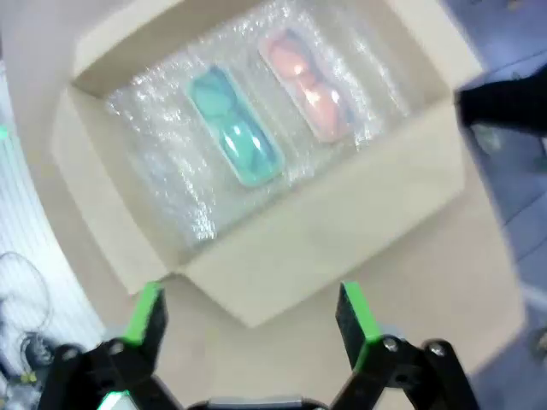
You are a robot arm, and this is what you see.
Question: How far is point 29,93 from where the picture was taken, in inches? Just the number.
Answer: 14.7

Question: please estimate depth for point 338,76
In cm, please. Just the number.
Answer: 36.2

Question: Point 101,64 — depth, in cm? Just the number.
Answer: 28.8

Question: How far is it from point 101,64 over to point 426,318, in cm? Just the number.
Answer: 55.0

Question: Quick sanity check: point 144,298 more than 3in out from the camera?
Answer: Yes

